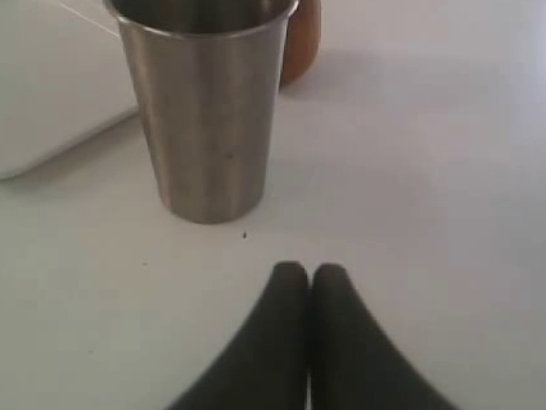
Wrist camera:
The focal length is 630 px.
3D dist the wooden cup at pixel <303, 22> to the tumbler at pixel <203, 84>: 18 centimeters.
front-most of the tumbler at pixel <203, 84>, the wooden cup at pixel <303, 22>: The tumbler.
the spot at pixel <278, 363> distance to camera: 8 centimeters.
